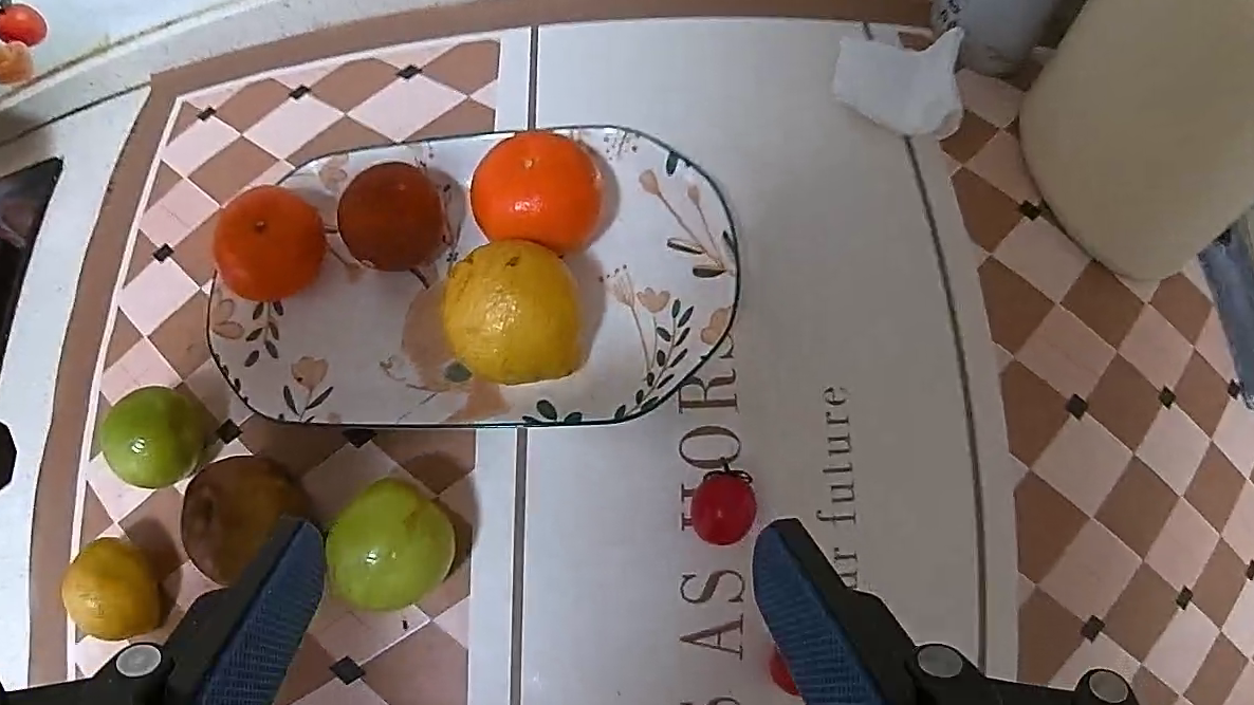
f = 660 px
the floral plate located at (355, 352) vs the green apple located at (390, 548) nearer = green apple
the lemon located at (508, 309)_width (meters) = 0.057
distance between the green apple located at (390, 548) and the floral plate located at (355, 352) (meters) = 0.117
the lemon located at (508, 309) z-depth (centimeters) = 26.5
